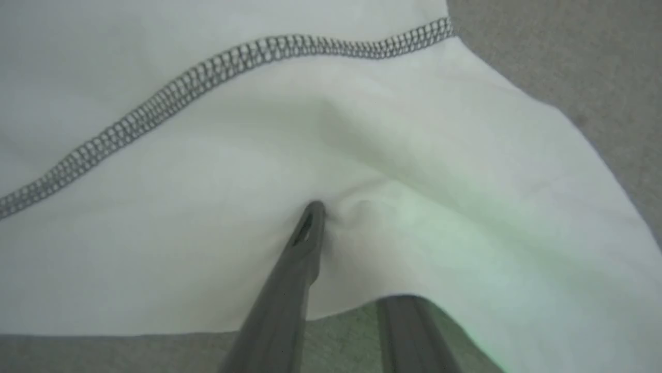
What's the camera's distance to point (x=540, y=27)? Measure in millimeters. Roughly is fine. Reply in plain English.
Close to 93 mm.
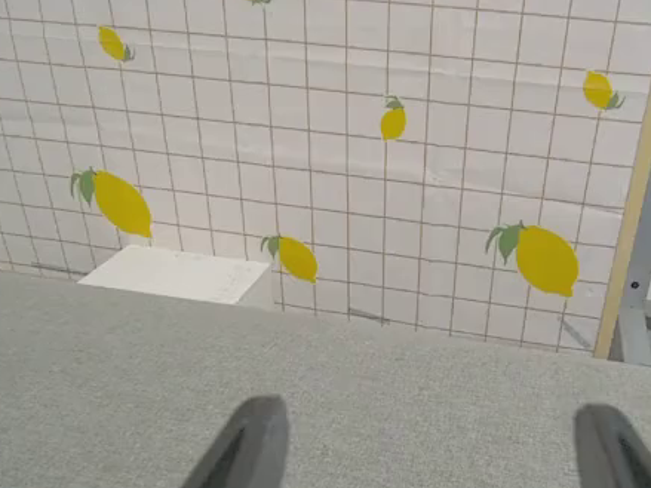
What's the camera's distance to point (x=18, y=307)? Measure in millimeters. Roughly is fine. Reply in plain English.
Close to 474 mm.
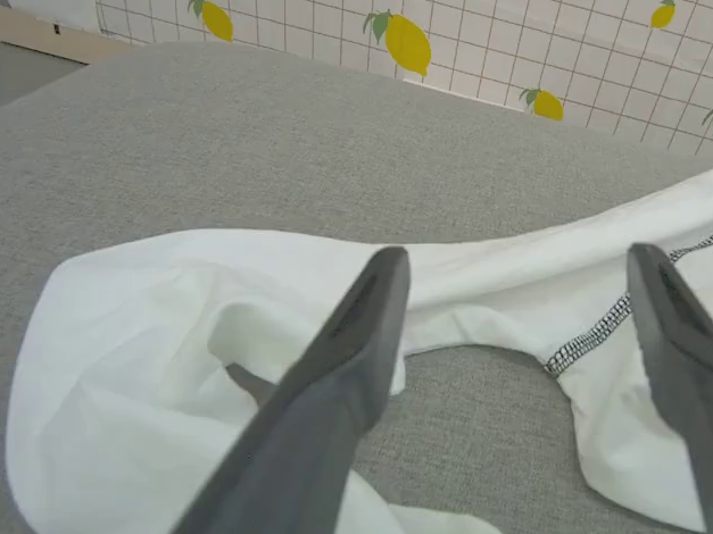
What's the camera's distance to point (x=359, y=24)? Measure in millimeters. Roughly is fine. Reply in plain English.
Close to 924 mm.
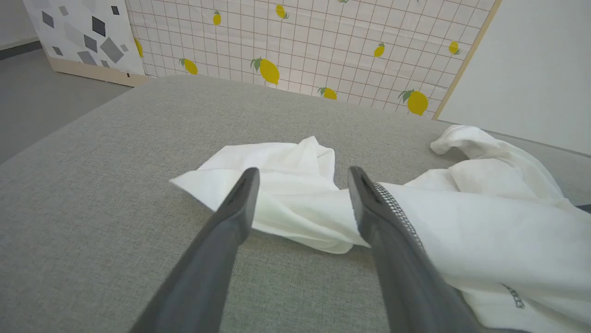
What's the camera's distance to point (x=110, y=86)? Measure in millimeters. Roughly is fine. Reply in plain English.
Close to 1054 mm.
